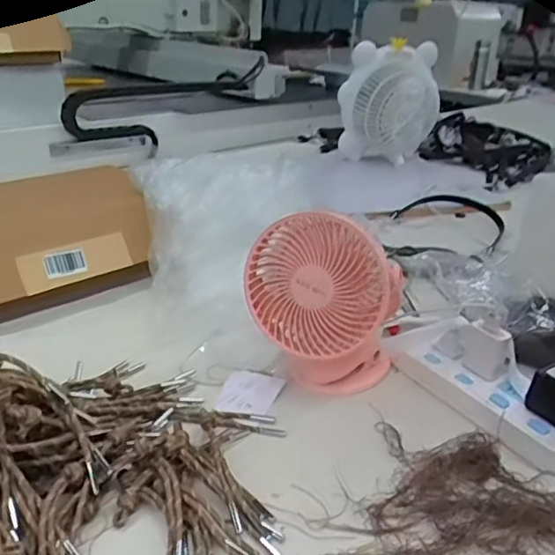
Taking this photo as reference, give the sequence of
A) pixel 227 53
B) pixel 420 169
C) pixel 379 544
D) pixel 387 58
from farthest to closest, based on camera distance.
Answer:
pixel 227 53
pixel 420 169
pixel 387 58
pixel 379 544

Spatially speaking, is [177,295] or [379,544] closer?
[379,544]

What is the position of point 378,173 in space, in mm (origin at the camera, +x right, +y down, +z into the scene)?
(246, -254, 1424)

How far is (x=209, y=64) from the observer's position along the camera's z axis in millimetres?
1701

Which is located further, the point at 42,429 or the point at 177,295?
the point at 177,295

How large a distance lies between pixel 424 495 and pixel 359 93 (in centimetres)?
102.3

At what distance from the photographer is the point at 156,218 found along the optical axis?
78.6cm

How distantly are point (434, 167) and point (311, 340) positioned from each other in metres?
0.953

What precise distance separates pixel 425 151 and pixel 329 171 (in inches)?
10.24

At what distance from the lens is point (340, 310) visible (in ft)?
1.811

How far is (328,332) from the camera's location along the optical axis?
561mm

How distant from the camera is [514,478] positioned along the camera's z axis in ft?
1.664

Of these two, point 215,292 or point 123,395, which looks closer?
point 123,395

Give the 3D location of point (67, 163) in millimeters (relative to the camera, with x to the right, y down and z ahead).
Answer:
(-460, -250, 1282)

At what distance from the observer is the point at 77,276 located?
75.1cm

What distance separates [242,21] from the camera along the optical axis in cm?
196.1

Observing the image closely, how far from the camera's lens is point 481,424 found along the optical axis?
56.5cm

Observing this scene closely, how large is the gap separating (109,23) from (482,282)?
1487 millimetres

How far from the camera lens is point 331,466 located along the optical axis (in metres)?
0.520

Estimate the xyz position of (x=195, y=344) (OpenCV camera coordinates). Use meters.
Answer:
(-0.095, 0.077, 0.675)

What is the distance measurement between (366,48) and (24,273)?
911mm

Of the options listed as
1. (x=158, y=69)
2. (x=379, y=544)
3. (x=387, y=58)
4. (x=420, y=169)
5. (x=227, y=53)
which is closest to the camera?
(x=379, y=544)

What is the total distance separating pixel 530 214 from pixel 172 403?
0.570 meters
